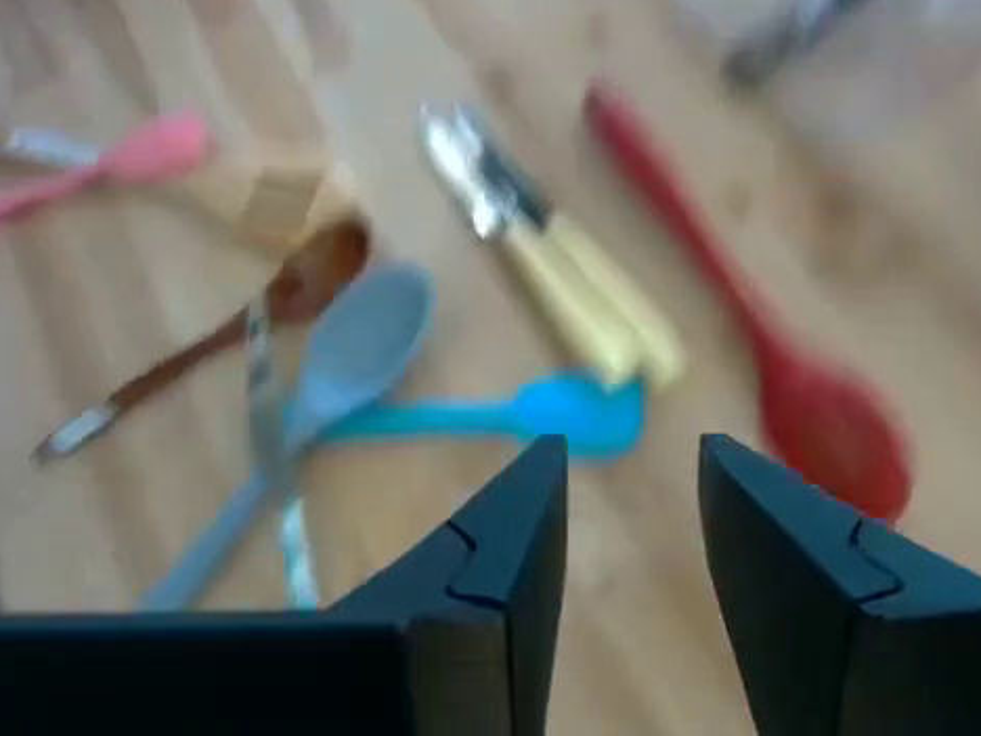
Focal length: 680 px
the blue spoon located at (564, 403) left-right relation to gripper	Left
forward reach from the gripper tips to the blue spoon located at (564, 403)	207 mm
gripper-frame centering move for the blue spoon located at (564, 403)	20 mm to the left; 84 mm down
